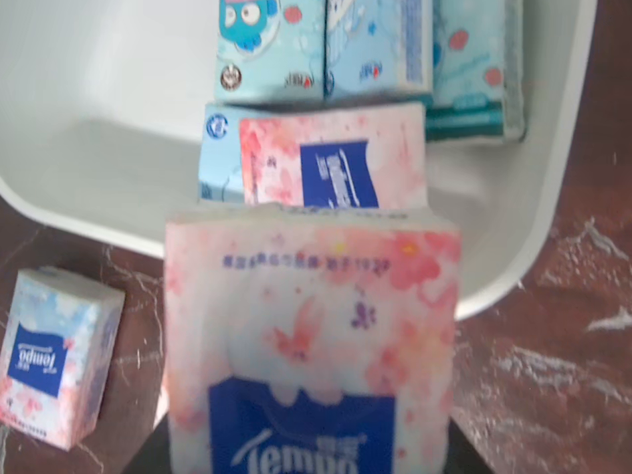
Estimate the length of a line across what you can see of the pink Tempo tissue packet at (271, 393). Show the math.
Actual size ~ 4.7 cm
Opposite edges: (168, 393), (451, 393)
Apparent size = 451 - 168 = 283 px
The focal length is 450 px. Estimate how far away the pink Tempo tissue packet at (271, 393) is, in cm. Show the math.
Distance from the camera = focal length * actual size / apparent size = 450 * 4.7 / 283 = 7.5 cm
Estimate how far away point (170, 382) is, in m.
0.077
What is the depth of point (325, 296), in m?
0.073
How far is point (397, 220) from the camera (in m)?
0.077
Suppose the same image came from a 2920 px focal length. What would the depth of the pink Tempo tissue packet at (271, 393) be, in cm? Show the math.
Distance from the camera = focal length * actual size / apparent size = 2920 * 4.7 / 283 = 48.5 cm
